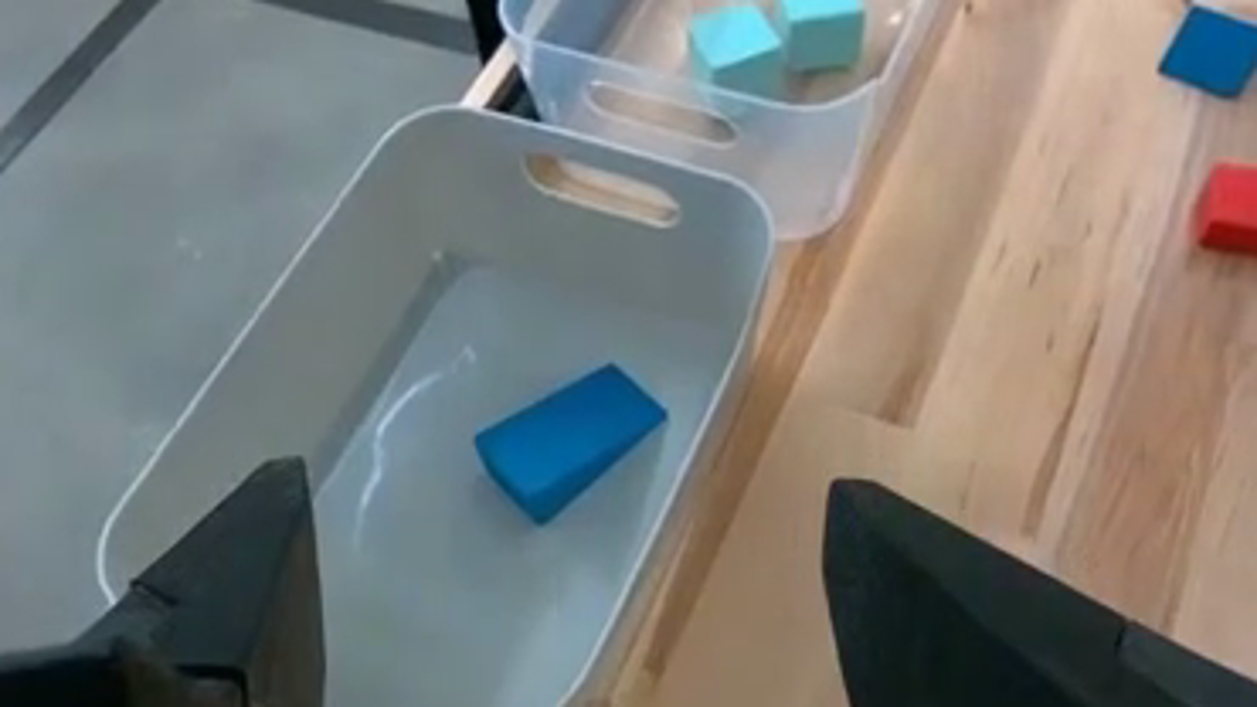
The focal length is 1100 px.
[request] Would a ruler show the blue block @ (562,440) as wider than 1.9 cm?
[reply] yes
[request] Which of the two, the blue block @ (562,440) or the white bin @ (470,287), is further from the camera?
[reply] white bin
